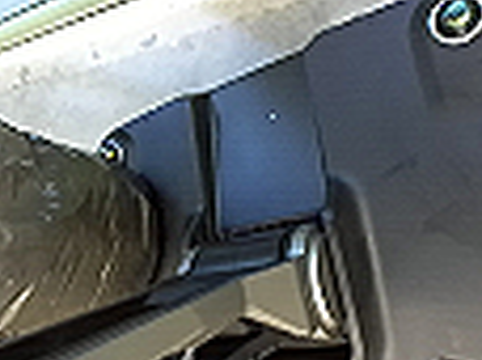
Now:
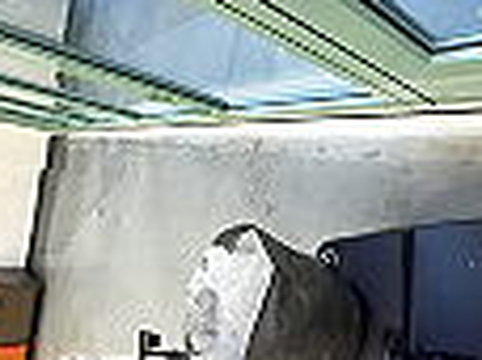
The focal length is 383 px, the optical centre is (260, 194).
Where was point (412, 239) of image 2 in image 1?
[206, 105]
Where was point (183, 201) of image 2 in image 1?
out of view
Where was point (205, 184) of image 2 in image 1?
out of view
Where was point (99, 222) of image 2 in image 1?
out of view
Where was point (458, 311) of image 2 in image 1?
[265, 173]
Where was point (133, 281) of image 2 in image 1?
out of view
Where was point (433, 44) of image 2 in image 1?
out of view
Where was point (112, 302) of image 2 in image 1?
out of view
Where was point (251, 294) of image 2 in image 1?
out of view
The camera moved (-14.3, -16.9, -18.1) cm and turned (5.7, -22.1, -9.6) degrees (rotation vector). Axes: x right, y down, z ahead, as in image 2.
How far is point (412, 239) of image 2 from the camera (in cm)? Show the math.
Same point in image 1: (206, 105)
Lens distortion: small
With the camera's turn undone = (206, 105) rotated by (-5.7, 22.1, 9.6) degrees = (368, 148)
Shift in y = 148 - 239 = -91 px
Pixels from centre = 148 - 194 = -46 px
Depth = (focal length * move down - pixels from centre * move ahead) / shift = (383 * (-16.9) - (-46) * (-18.1)) / (-91) = (-6472.7 - 832.6) / (-91) = -7305.3 / (-91) = 80.3 cm
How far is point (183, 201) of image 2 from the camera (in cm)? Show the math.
Same point in image 1: out of view, so can't triangulate
Depth ~ 188.1 cm
